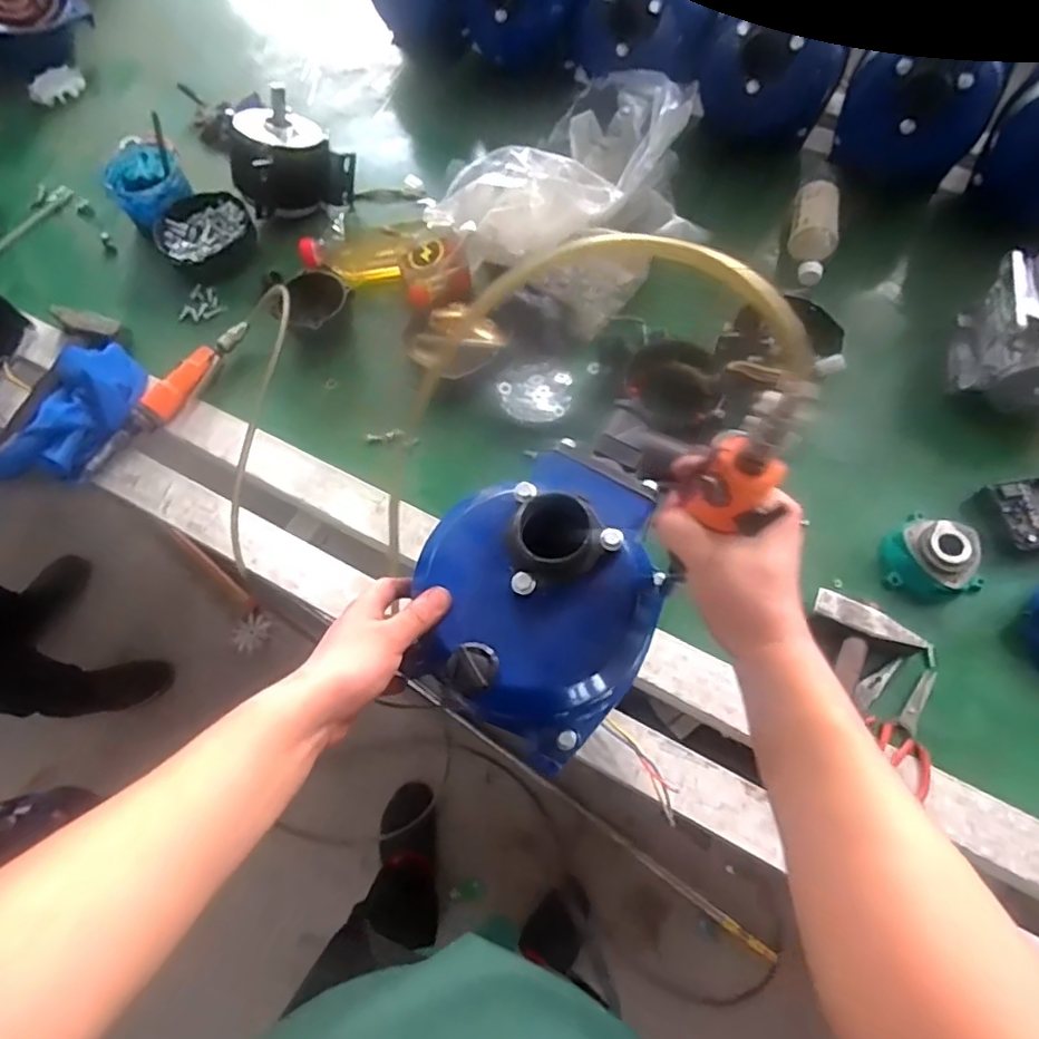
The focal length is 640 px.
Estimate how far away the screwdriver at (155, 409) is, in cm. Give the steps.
Edge pixels: (84, 478), (242, 321)
True span parallel to the image plane ≈ 30.6 cm
Span in the image = √((242 - 84)² + (478 - 321)²) = 223 px
Distance = focal length × true span / span in the image = 640 × 30.6 / 223 = 87.8 cm
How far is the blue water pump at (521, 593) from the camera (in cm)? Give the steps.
Edge pixels: (634, 477), (460, 711)
True span parallel to the image plane ≈ 24.1 cm
Span in the image = √((634 - 460)² + (711 - 477)²) = 292 px
Distance = focal length × true span / span in the image = 640 × 24.1 / 292 = 52.8 cm
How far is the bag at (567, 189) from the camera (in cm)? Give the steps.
Edge pixels: (476, 277), (696, 85)
True span parallel to the image plane ≈ 42.4 cm
Span in the image = √((696 - 476)² + (277 - 85)²) = 292 px
Distance = focal length × true span / span in the image = 640 × 42.4 / 292 = 92.9 cm
